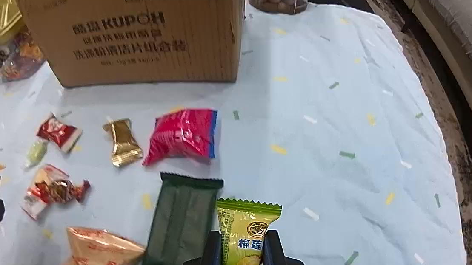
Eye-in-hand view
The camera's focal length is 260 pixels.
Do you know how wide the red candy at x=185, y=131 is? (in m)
Probably around 0.038m.

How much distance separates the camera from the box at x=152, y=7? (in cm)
About 18.6cm from the camera.

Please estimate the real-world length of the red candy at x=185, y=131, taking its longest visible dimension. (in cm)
5.5cm.

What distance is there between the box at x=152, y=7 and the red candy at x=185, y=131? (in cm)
That's roughly 11.7cm.

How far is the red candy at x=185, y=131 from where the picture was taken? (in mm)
That's 207mm.

